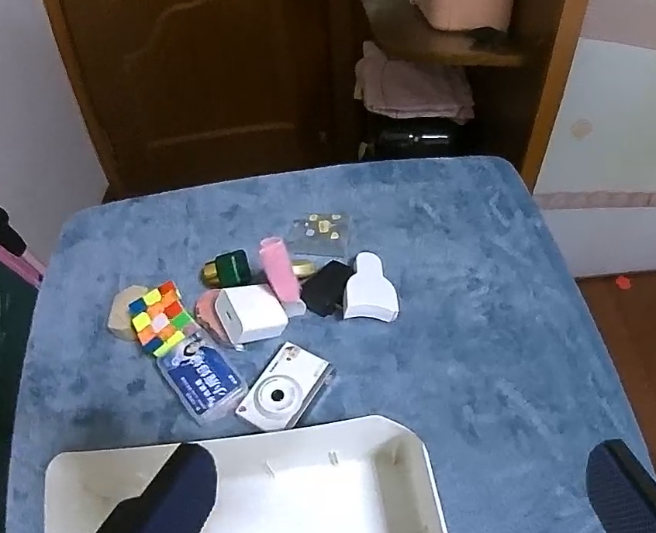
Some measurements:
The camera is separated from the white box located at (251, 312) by 46 cm.
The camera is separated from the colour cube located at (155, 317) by 45 cm.
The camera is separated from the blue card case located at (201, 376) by 43 cm.
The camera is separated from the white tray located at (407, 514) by 36 cm.
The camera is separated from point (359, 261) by 52 cm.
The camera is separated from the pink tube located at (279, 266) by 45 cm.
